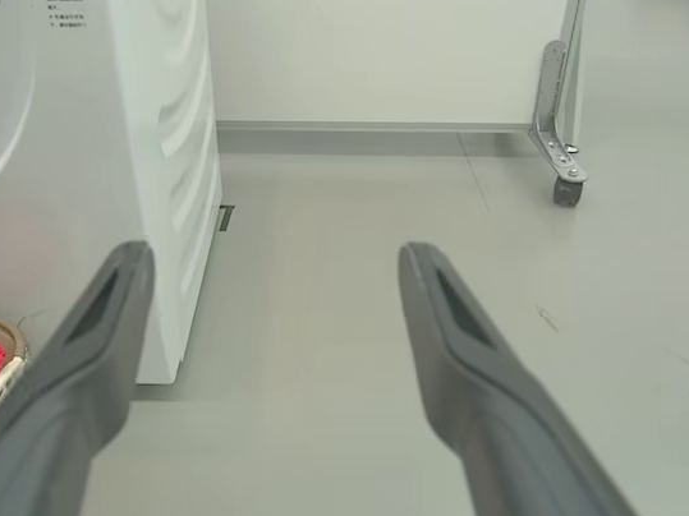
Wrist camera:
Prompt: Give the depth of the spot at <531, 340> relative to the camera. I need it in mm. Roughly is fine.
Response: 743 mm.

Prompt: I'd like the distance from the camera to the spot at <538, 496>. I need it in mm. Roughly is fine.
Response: 72 mm.

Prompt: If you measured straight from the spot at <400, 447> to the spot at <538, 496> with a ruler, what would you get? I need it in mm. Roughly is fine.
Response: 577 mm.

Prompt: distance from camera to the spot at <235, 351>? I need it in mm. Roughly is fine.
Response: 743 mm.

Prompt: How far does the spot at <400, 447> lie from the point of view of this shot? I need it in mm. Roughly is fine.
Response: 626 mm.

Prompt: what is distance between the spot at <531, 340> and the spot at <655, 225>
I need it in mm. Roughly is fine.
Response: 339 mm.

